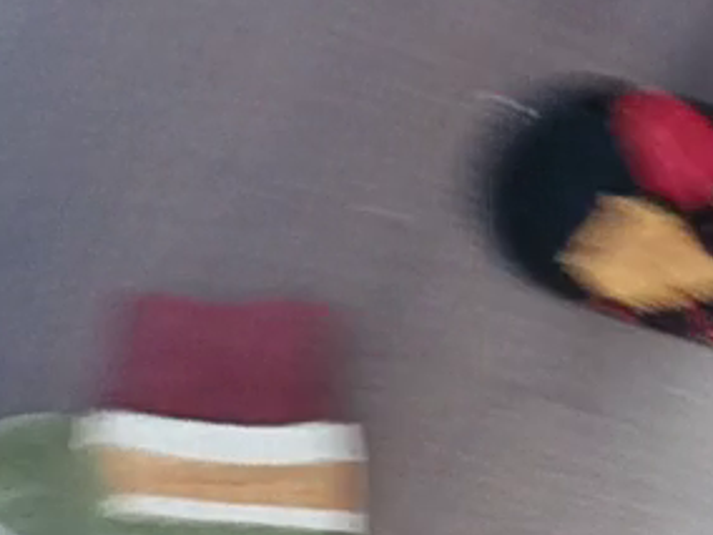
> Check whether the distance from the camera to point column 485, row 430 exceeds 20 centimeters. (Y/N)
Y
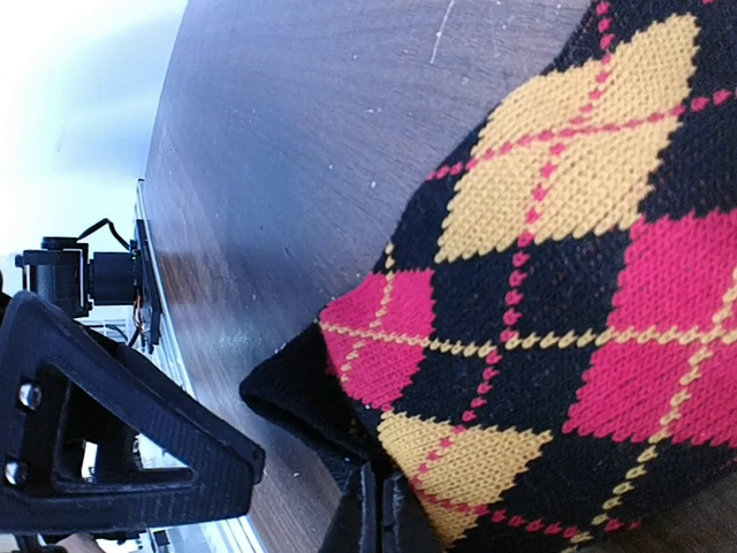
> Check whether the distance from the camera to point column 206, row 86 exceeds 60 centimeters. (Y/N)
N
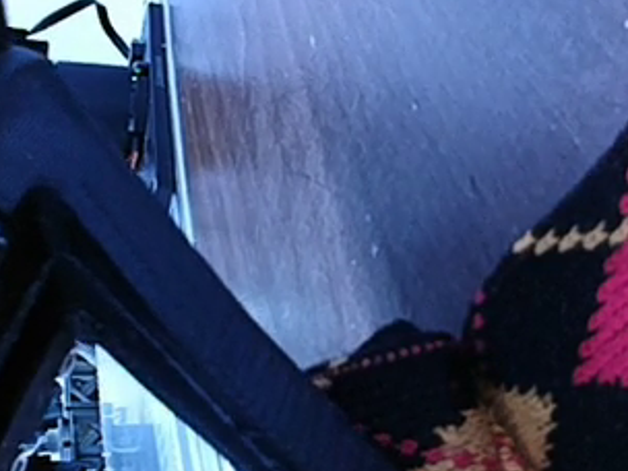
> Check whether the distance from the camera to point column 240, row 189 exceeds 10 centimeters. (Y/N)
Y
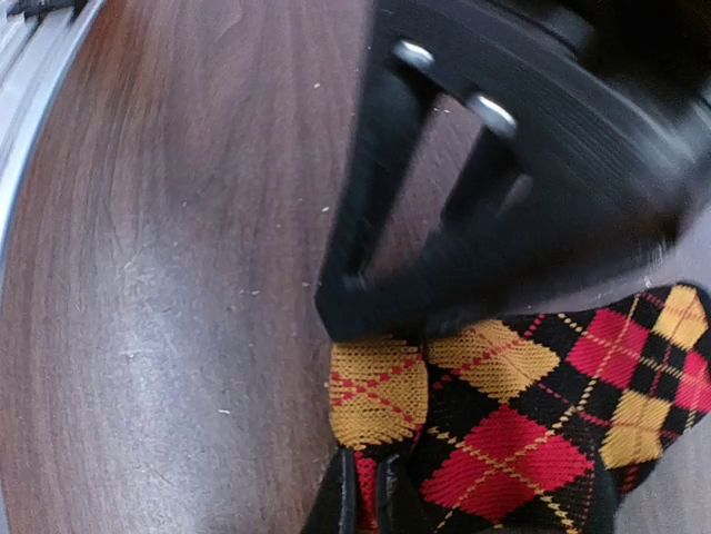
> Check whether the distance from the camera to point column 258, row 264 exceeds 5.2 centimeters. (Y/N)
Y
